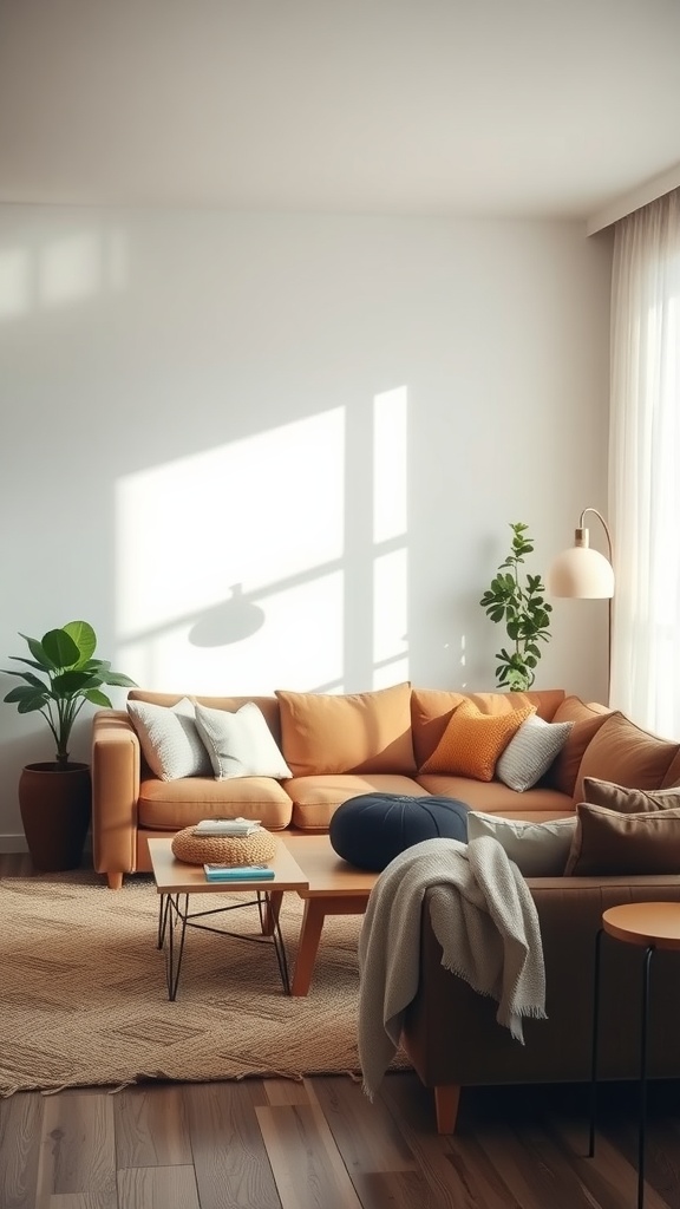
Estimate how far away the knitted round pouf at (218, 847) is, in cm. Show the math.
Edge pixels: (171, 847), (277, 847)
Real size ~ 35.7 cm
Apparent size = 277 - 171 = 106 px
Focal length ~ 1270 px
Distance from the camera = focal length * real size / apparent size = 1270 * 35.7 / 106 = 427.7 cm
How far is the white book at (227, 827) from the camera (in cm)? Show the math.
Edge pixels: (191, 831), (263, 828)
Real size ~ 24.7 cm
Apparent size = sqrt((263 - 191)**2 + (831 - 828)**2) = 72 px
Distance from the camera = focal length * real size / apparent size = 1270 * 24.7 / 72 = 435.7 cm
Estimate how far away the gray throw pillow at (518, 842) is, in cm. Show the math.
Edge pixels: (467, 832), (574, 839)
Real size ~ 28.4 cm
Apparent size = sqrt((574 - 467)**2 + (839 - 832)**2) = 107 px
Distance from the camera = focal length * real size / apparent size = 1270 * 28.4 / 107 = 337.1 cm
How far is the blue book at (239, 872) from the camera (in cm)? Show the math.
Edge pixels: (204, 873), (274, 874)
Real size ~ 22.7 cm
Apparent size = sqrt((274 - 204)**2 + (874 - 873)**2) = 70 px
Distance from the camera = focal length * real size / apparent size = 1270 * 22.7 / 70 = 411.8 cm
